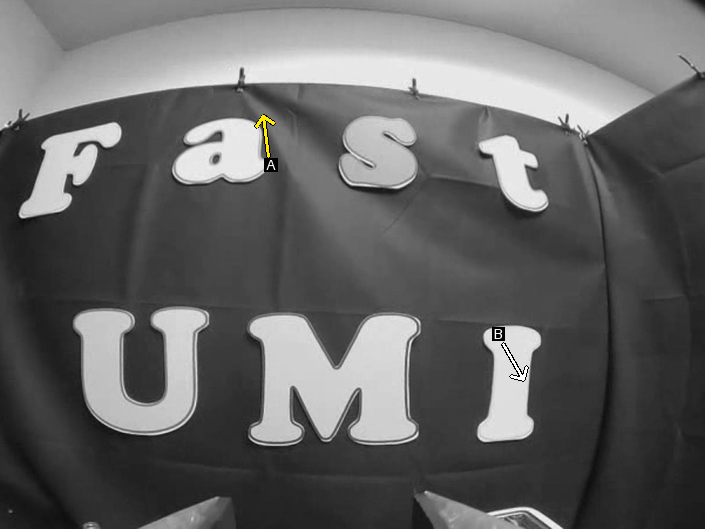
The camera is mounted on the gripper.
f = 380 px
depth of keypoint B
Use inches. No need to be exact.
approximately 32 inches

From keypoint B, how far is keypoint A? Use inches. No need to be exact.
approximately 41 inches

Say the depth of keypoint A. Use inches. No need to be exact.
approximately 40 inches

